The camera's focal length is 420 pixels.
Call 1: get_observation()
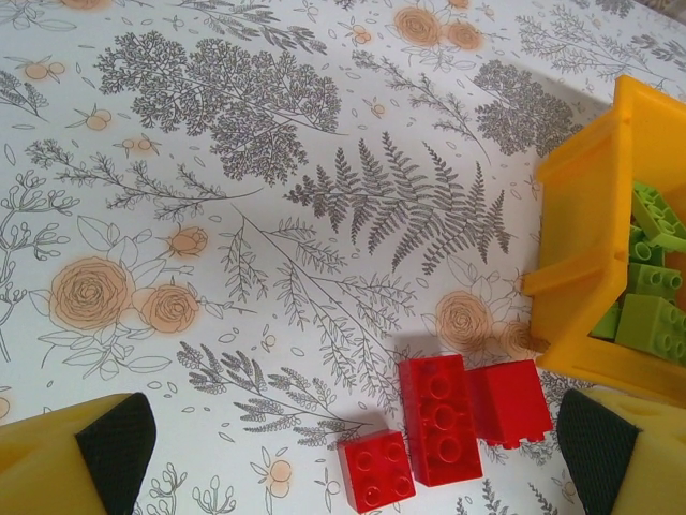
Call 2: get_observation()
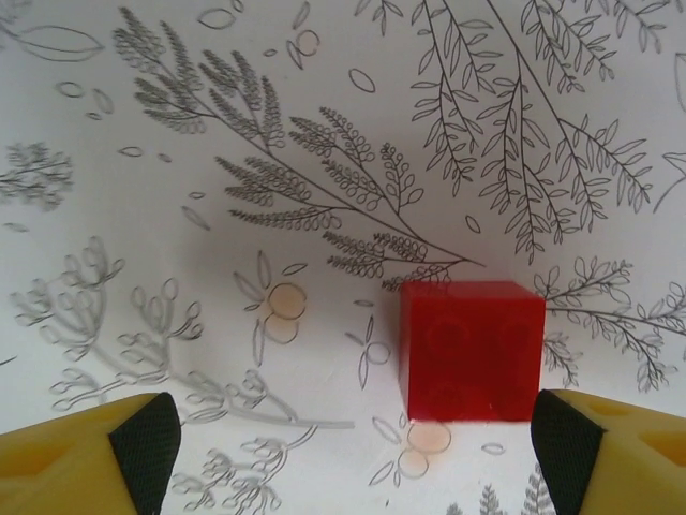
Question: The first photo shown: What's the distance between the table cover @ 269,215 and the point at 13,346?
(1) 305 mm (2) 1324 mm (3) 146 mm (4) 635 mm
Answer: (3)

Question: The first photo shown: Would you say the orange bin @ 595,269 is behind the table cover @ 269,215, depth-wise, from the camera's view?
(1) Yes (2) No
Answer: (2)

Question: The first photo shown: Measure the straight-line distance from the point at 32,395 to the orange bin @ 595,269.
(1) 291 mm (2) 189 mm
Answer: (1)

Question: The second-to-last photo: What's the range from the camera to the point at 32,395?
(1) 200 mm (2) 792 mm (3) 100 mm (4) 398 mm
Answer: (1)

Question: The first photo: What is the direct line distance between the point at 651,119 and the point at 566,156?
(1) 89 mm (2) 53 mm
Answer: (2)

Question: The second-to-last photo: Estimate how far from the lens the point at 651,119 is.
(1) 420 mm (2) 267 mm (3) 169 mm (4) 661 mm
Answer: (2)

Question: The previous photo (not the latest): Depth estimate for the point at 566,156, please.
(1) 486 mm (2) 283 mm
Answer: (2)

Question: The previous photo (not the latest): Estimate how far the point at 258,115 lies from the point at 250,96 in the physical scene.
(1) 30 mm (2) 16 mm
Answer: (2)

